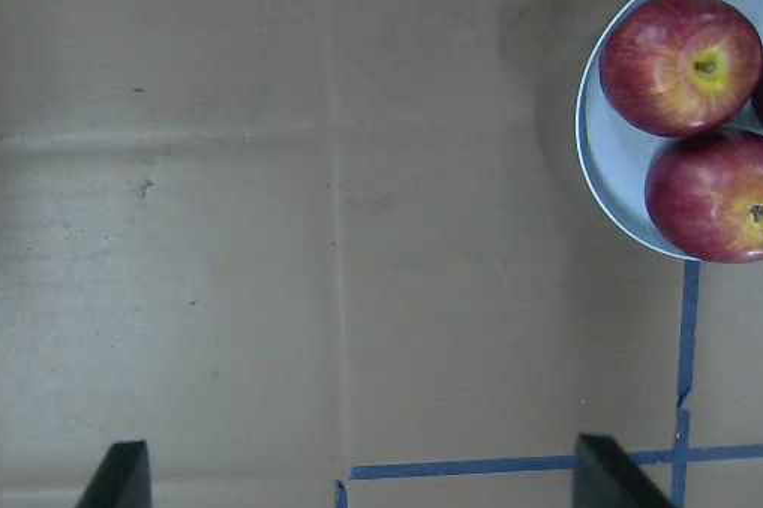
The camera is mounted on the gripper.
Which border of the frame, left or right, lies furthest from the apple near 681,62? left
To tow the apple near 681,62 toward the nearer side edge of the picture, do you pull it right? yes
